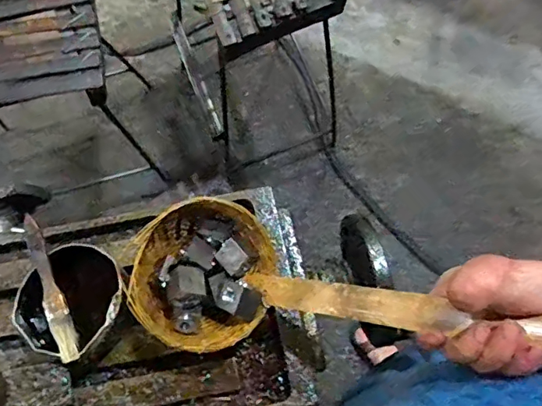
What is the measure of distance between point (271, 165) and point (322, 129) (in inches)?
7.91

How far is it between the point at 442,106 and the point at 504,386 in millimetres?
1450

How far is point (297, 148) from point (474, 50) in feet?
2.057

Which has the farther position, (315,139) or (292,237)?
(315,139)

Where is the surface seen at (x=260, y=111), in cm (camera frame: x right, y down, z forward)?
(-3.2, -28.1, 156.1)

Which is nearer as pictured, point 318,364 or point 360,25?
point 318,364

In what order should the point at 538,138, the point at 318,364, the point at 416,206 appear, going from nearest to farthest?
the point at 318,364 < the point at 416,206 < the point at 538,138

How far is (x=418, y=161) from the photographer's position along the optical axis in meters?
1.501

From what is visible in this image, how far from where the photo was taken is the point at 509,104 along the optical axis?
5.324 ft

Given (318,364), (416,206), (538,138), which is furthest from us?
(538,138)

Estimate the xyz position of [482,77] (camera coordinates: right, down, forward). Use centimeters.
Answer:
(65.1, -38.9, 161.2)

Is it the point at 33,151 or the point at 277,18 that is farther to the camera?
the point at 33,151

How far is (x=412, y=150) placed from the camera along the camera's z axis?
4.943ft

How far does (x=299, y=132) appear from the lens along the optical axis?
61.62 inches

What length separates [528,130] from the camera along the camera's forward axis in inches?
64.59

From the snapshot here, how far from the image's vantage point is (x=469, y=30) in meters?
1.567

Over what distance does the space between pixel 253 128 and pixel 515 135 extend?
836mm

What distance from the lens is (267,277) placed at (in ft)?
1.641

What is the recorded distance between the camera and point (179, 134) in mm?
1533

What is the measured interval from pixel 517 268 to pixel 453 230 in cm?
116.5

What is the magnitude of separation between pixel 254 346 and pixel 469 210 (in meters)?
1.081

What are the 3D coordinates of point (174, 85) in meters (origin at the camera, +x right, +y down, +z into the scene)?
(-0.309, -0.377, 1.599)

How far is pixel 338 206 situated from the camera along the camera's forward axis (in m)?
1.508
